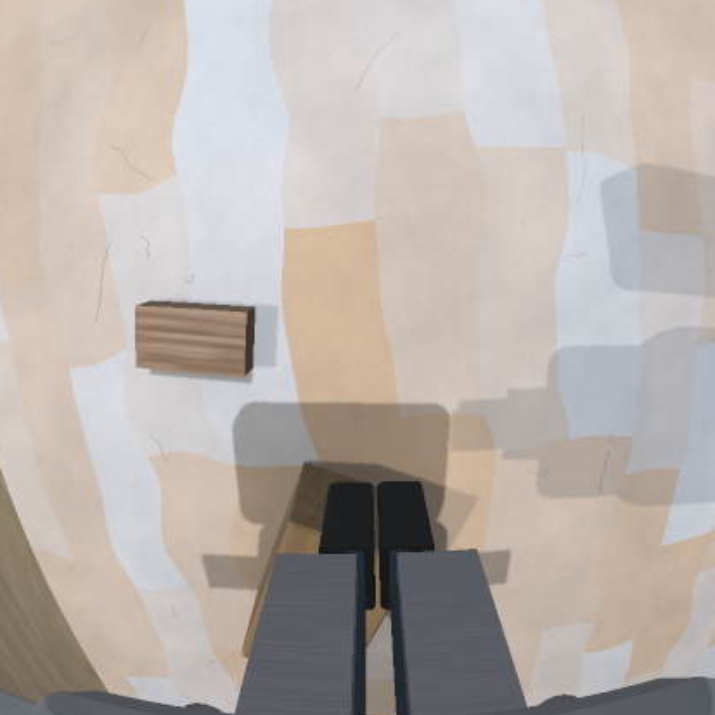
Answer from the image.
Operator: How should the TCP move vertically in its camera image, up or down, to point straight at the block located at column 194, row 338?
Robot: up
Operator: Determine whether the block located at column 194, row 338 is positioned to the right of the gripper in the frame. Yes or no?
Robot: no
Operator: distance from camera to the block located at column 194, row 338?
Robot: approximately 14.9cm
